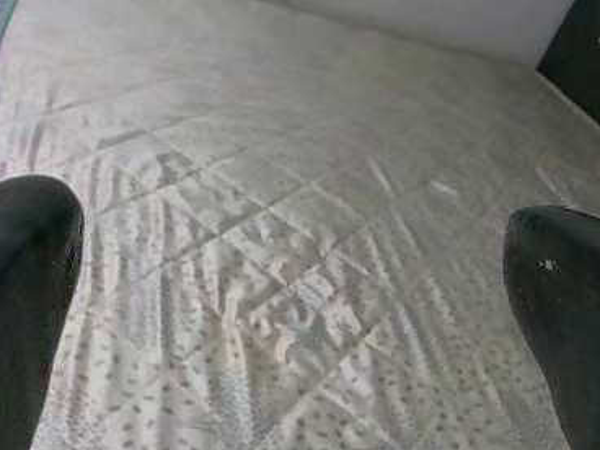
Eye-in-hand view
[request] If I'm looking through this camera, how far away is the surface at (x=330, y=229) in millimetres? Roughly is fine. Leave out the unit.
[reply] 818
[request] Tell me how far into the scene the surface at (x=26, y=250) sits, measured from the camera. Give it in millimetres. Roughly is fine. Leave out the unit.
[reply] 77
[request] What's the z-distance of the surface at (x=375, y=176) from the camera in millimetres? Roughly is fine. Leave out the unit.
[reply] 963
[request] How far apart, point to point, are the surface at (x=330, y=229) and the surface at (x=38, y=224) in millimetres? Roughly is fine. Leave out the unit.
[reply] 739
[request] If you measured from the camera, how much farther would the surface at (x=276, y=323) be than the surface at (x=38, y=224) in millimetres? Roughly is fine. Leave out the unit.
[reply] 575
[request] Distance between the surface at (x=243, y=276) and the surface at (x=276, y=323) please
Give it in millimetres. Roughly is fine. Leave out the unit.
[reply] 66
